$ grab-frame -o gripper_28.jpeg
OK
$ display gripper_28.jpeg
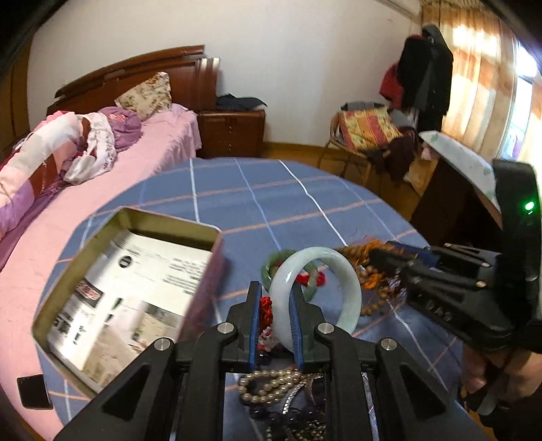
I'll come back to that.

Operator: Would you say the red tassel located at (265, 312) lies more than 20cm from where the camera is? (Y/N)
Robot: N.
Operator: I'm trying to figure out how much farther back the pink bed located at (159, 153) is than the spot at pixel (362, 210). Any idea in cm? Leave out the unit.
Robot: 46.8
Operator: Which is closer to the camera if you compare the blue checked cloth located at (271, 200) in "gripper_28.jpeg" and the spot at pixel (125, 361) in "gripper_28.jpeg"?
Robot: spot at pixel (125, 361) in "gripper_28.jpeg"
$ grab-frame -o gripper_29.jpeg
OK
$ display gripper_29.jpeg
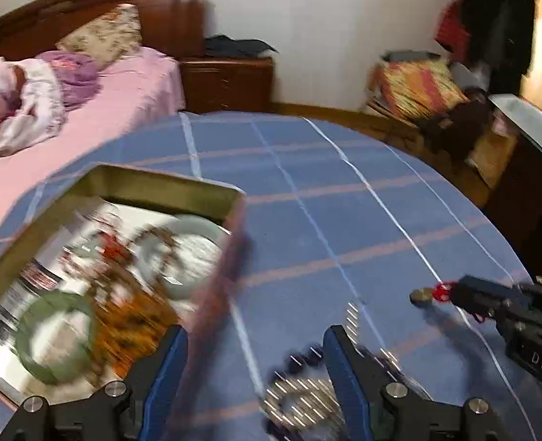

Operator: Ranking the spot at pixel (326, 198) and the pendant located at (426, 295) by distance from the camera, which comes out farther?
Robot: spot at pixel (326, 198)
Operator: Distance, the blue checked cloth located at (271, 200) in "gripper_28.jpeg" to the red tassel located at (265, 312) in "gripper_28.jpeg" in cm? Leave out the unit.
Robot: 23.2
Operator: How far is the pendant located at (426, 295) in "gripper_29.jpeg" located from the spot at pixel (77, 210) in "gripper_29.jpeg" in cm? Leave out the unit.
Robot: 30.5
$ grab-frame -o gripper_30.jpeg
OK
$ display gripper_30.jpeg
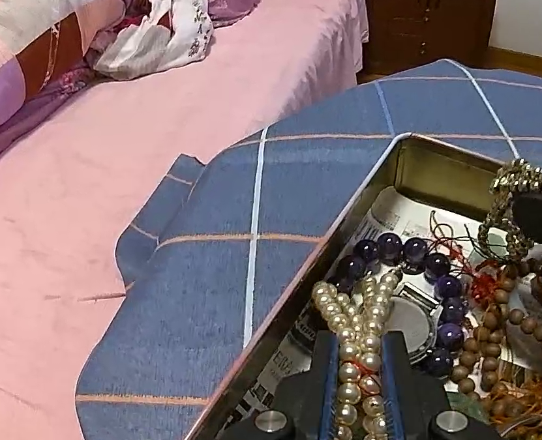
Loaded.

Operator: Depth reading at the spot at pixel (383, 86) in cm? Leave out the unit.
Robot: 31.7
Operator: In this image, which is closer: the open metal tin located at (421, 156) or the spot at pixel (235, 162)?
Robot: open metal tin located at (421, 156)
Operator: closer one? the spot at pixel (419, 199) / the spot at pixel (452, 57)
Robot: spot at pixel (419, 199)
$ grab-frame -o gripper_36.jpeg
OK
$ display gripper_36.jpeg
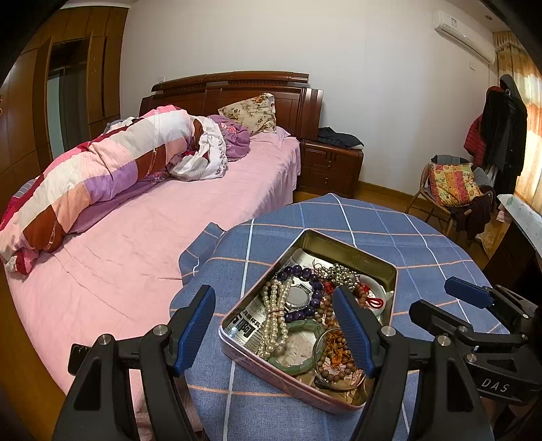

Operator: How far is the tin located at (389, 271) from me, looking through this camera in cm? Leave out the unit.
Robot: 25.3
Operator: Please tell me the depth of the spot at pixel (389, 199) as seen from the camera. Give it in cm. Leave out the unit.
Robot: 193.3
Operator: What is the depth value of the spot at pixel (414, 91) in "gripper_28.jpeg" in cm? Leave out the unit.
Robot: 111.0
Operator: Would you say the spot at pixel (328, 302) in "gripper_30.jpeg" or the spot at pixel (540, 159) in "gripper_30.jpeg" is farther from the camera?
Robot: spot at pixel (540, 159) in "gripper_30.jpeg"
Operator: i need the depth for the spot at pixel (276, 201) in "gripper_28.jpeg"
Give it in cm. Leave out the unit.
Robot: 32.0
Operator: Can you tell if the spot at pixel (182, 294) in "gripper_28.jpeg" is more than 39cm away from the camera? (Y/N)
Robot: N.
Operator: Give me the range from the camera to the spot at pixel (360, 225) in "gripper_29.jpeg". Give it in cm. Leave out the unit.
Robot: 27.8
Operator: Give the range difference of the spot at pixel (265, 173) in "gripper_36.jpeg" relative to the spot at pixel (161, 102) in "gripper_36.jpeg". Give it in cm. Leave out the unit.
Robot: -72.9
